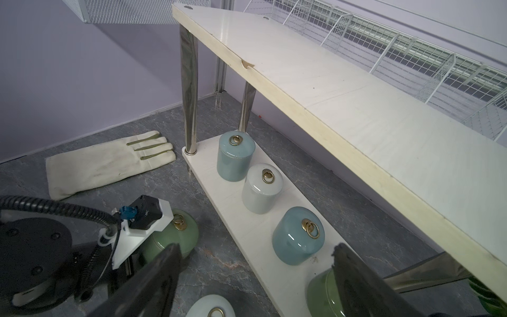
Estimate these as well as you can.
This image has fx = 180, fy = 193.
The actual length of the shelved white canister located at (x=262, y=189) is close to 101mm.
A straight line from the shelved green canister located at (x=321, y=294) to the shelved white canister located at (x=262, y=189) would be 173mm long.
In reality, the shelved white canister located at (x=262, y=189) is 66mm wide.
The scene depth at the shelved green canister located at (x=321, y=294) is 264mm.
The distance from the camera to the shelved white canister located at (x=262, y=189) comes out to 334mm.
